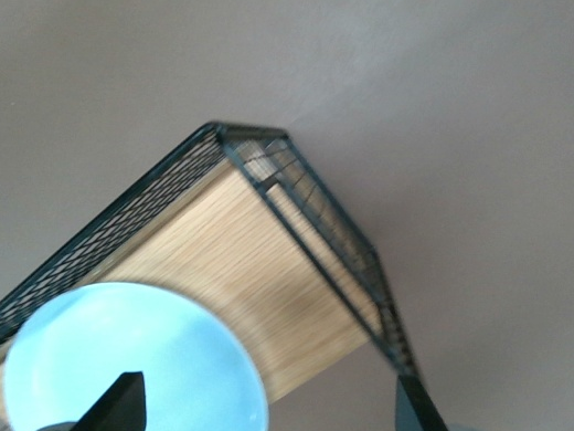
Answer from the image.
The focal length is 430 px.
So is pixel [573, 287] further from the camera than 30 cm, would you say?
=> Yes
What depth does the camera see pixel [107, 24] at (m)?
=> 0.418 m
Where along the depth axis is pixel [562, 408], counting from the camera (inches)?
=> 17.4 in
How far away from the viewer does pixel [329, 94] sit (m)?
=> 0.407 m
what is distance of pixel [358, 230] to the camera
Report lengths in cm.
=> 42.9 cm
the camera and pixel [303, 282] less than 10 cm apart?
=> No
